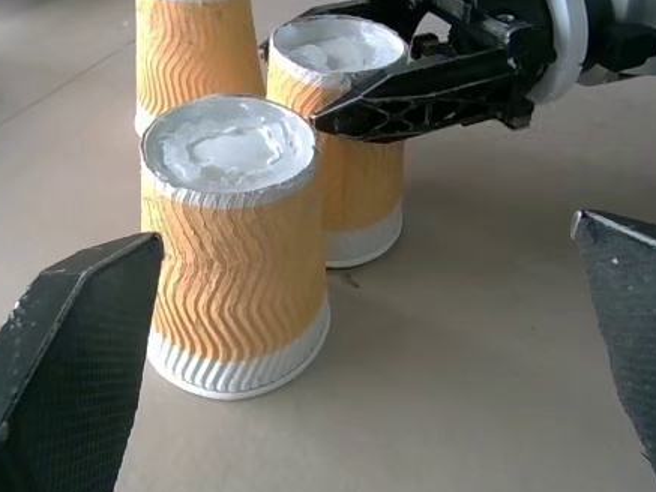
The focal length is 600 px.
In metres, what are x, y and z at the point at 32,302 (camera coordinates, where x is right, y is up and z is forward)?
(-0.035, -0.007, 0.070)

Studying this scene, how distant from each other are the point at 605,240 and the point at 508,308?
0.156 metres

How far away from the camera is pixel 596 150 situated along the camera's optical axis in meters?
0.330

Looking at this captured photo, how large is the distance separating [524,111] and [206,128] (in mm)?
127

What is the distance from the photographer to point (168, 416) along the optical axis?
0.646 feet

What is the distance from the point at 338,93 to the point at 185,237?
77mm

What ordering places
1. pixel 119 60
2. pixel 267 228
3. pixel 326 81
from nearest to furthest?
pixel 267 228 < pixel 326 81 < pixel 119 60

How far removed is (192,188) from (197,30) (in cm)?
12.8

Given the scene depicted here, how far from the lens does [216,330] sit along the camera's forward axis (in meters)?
0.188

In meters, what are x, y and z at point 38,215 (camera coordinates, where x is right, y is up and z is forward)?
(-0.127, 0.014, 0.257)

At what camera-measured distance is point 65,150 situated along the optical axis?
0.955 ft

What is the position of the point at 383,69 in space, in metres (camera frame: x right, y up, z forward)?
(0.019, 0.062, 0.206)

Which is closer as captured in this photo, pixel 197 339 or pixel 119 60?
pixel 197 339

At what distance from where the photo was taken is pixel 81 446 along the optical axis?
70 mm

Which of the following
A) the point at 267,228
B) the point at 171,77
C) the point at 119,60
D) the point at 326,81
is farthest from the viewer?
the point at 119,60

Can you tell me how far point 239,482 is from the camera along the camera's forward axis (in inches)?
7.25

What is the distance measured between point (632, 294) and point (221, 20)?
0.750ft

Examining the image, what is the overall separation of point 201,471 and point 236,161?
0.096m

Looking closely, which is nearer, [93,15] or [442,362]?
[442,362]

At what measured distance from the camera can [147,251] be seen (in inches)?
3.73

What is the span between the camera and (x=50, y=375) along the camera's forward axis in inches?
2.50

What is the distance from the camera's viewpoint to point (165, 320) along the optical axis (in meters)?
0.197

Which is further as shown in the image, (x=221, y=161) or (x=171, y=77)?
(x=171, y=77)
